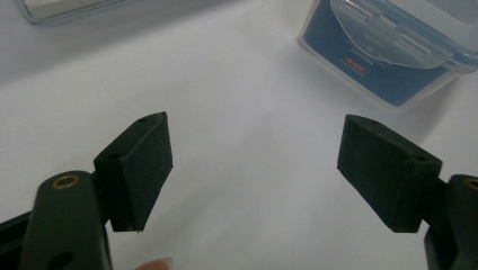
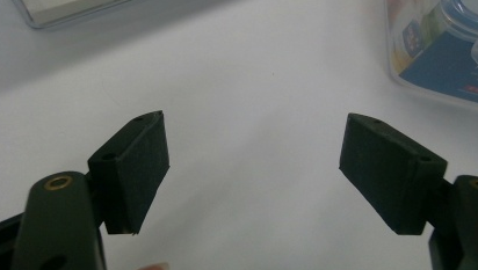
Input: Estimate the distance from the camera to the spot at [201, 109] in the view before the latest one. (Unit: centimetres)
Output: 17.3 cm, roughly.
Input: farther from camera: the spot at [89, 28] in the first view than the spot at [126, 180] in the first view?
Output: yep
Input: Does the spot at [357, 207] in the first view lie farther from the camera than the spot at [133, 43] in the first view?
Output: nope
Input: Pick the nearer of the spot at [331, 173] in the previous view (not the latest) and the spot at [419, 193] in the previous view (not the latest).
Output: The spot at [419, 193] in the previous view (not the latest) is nearer the lens.
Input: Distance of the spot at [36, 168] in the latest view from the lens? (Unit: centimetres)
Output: The depth is 14.0 cm.
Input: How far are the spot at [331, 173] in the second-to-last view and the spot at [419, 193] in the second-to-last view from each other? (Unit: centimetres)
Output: About 9.2 cm apart.
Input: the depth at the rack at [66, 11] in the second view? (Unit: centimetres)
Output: Estimated at 18.9 cm.
